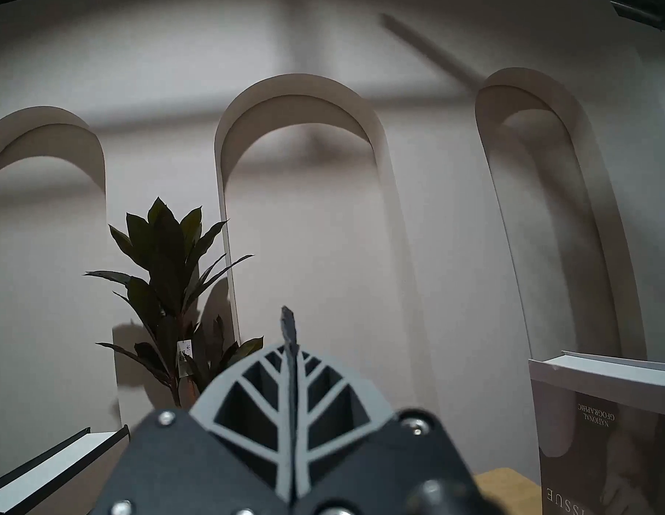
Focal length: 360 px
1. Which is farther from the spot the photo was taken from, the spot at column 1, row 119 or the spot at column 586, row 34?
spot at column 586, row 34
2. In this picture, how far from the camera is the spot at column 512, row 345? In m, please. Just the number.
1.60
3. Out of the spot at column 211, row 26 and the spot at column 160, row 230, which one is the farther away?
spot at column 211, row 26
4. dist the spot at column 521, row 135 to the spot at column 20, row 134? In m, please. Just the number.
2.76
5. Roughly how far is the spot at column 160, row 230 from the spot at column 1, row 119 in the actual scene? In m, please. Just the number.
1.20
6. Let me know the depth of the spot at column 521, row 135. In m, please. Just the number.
2.03
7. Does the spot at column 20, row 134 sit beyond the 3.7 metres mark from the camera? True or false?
false
